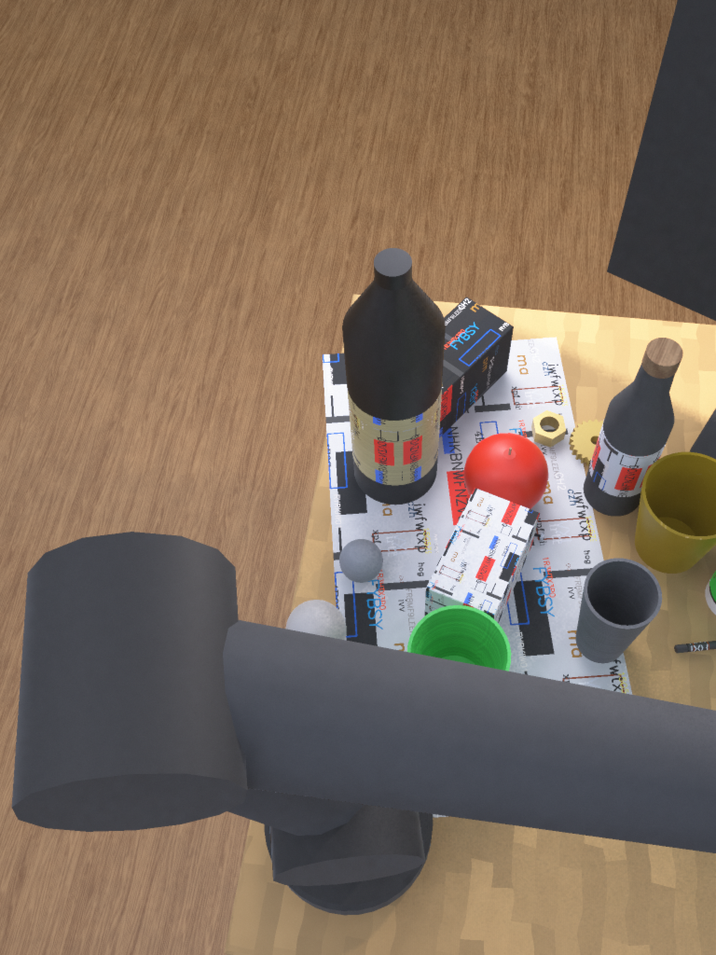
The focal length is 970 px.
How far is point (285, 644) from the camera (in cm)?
49.0
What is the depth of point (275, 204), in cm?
232.0
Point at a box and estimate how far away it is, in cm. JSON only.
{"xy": [483, 556], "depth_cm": 88.4}
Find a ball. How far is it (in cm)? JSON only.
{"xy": [361, 560], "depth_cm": 92.5}
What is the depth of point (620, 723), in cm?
53.3
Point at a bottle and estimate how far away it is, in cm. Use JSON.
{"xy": [394, 382], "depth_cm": 81.9}
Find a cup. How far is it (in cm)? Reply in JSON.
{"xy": [681, 508], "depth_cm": 96.2}
